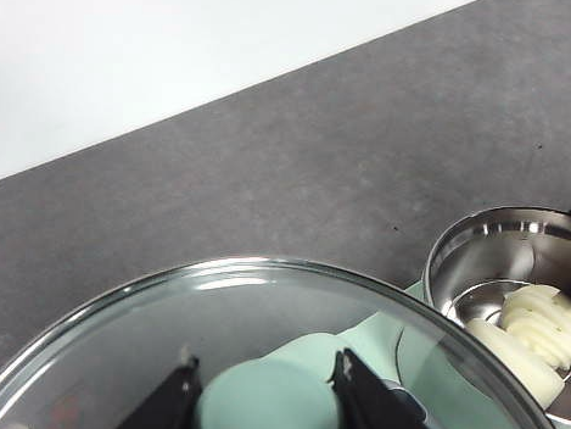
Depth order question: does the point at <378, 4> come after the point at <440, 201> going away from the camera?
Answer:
Yes.
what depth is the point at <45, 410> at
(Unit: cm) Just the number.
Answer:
15.1
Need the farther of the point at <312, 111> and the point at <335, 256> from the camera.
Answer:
point at <312, 111>
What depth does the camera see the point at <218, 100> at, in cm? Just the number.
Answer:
70.0
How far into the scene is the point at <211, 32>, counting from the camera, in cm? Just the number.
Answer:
64.1
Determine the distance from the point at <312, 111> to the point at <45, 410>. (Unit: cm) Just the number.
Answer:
57.5
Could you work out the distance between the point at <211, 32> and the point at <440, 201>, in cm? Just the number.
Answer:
31.9
